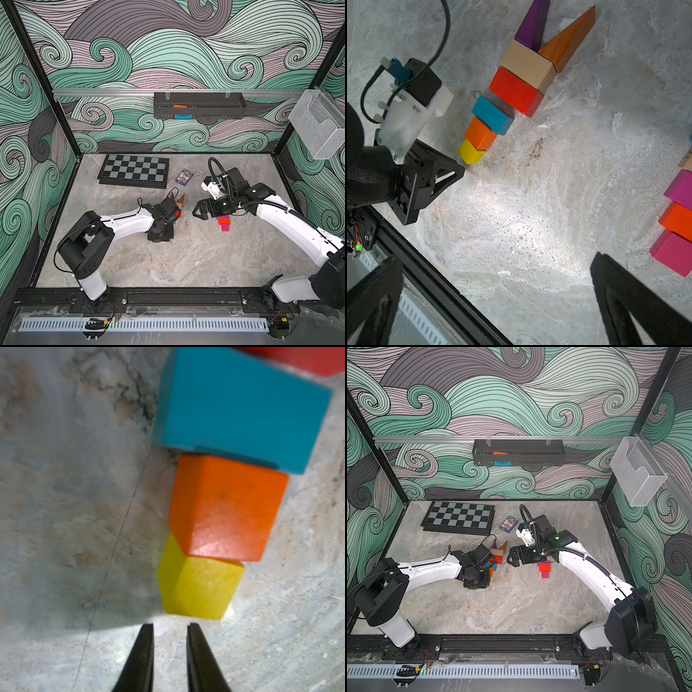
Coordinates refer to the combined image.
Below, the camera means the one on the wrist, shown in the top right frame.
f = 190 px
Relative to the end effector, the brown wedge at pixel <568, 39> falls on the right.
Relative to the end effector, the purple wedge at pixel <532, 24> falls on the right.
